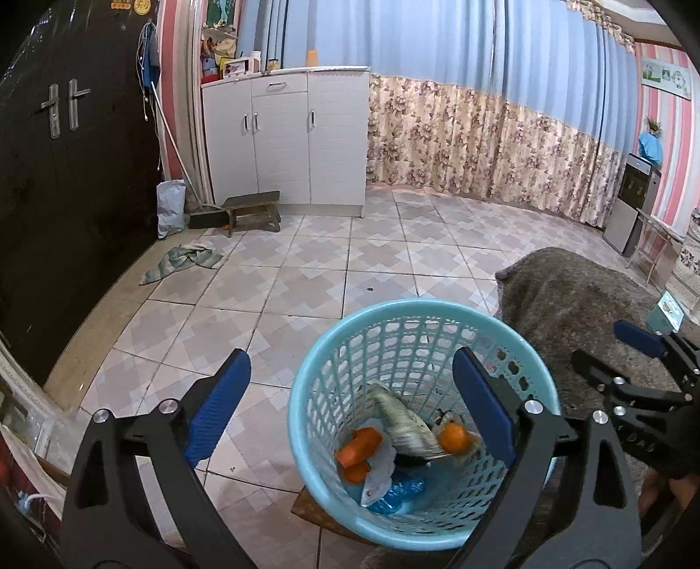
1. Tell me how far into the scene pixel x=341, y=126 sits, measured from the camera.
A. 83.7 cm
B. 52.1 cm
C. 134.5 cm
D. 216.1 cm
C
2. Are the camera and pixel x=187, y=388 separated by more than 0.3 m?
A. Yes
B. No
A
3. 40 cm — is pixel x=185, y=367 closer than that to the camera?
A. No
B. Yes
A
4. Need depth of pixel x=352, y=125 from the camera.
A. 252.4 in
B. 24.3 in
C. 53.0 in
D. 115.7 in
C
